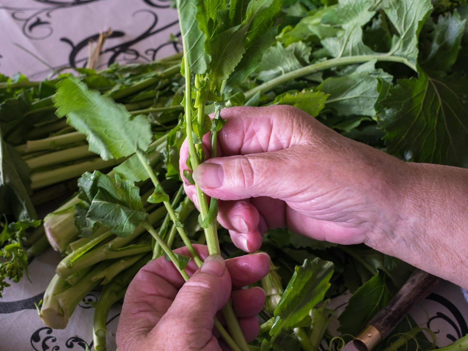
Question: Say the depth of the wooden tool handle @ x=404, y=301. Roughly is fine. Say it as you would aloud.
Answer: Thirty-nine centimetres.

Question: farther from camera: the leafy green vegetable @ x=102, y=121 or the green stem @ x=321, y=68?
Answer: The green stem.

